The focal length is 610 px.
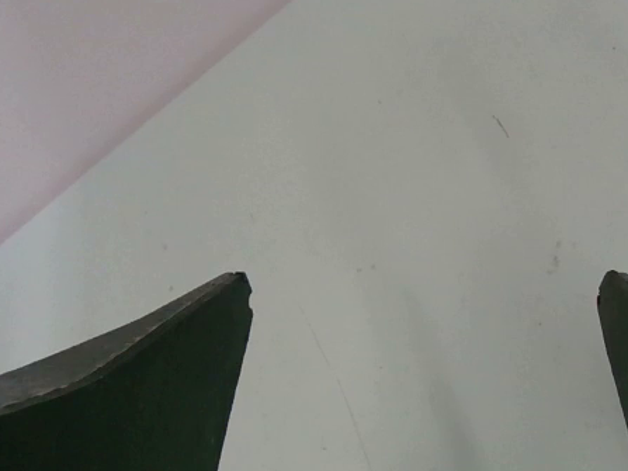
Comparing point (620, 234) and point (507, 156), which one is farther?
point (507, 156)

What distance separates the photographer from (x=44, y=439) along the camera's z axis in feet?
0.254

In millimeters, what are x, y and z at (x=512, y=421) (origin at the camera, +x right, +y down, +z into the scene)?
(114, 108, 338)

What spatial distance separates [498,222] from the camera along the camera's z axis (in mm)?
391

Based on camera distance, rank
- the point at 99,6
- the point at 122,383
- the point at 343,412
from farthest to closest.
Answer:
1. the point at 99,6
2. the point at 343,412
3. the point at 122,383

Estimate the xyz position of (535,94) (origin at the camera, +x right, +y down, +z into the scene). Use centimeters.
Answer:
(15.8, -10.0, 40.9)

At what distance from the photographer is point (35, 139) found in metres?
0.748

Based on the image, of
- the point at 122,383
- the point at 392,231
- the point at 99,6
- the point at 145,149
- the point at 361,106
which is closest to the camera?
the point at 122,383

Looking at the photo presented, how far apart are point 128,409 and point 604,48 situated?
0.399m

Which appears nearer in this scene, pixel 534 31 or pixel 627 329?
pixel 627 329

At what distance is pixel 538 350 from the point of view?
1.124 feet

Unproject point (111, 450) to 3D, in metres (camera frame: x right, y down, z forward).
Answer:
(-0.028, 0.030, 0.092)

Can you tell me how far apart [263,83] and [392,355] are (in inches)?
13.02

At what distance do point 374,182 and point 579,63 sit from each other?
0.580 feet

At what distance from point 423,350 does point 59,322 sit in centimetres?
43.0

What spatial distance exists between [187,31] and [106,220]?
8.67 inches

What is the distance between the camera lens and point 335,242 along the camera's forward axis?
479mm

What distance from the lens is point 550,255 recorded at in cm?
35.9

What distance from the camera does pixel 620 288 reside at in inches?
5.01

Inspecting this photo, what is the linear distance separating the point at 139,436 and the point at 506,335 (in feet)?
0.979

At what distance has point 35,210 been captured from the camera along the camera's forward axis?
32.47 inches

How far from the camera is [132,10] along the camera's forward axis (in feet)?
2.128

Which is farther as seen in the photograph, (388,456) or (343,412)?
(343,412)
